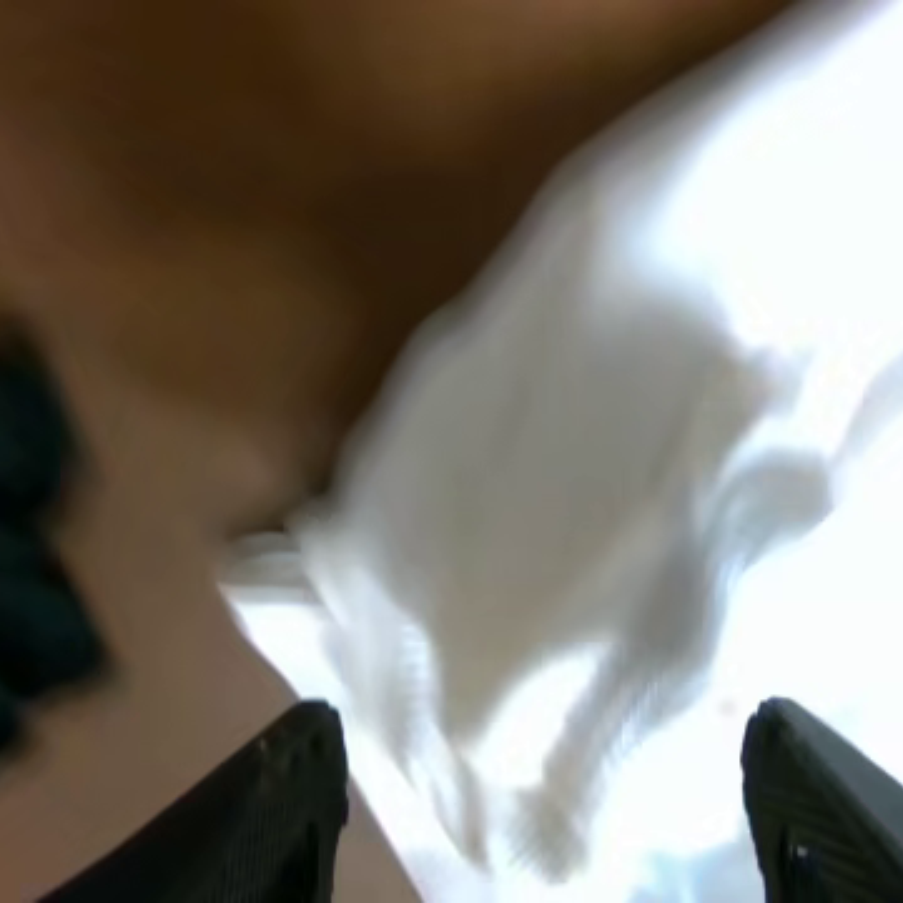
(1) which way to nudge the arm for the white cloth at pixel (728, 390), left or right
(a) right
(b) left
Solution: a
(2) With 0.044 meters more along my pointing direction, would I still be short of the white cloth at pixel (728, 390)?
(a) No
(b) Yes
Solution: b
